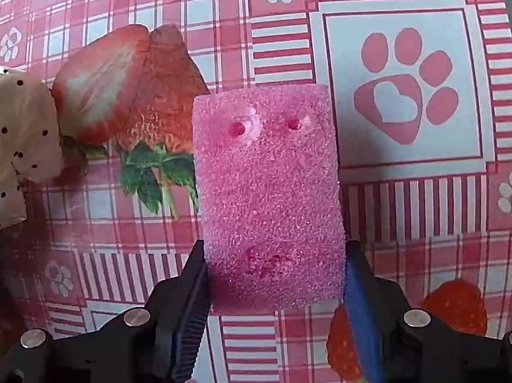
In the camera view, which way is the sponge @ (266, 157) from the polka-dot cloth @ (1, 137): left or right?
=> right
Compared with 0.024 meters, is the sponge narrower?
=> no
